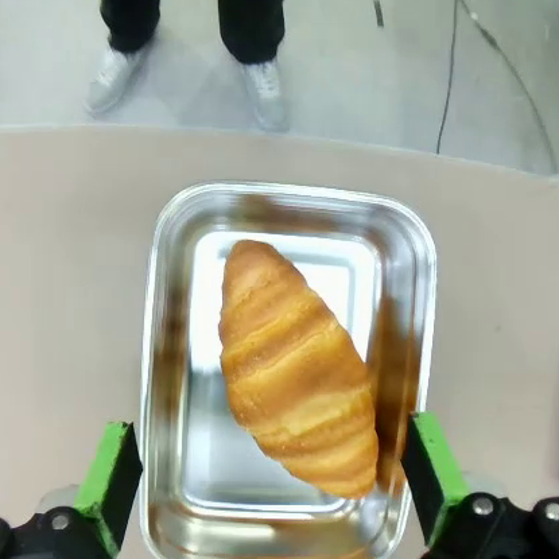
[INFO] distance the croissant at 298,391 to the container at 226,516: 97 millimetres
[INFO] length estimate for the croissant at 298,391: 125 millimetres
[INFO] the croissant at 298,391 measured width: 64 millimetres
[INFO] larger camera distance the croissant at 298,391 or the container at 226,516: the container
